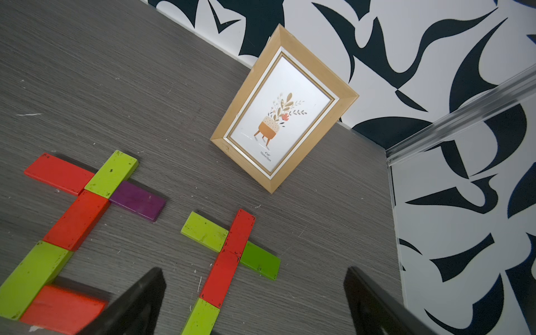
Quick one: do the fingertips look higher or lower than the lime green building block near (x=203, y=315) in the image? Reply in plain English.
The fingertips are higher in the image.
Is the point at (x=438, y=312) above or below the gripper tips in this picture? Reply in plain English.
In the picture, the point at (x=438, y=312) is below the gripper tips.
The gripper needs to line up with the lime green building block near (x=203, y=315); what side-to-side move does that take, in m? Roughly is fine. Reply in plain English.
To line the gripper up with the lime green building block near (x=203, y=315), it needs to move 0.06 m left.
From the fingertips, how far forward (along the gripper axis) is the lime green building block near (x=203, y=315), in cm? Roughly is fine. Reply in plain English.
In the gripper's forward direction, the gap from the tips to the lime green building block near (x=203, y=315) measures 6 cm.
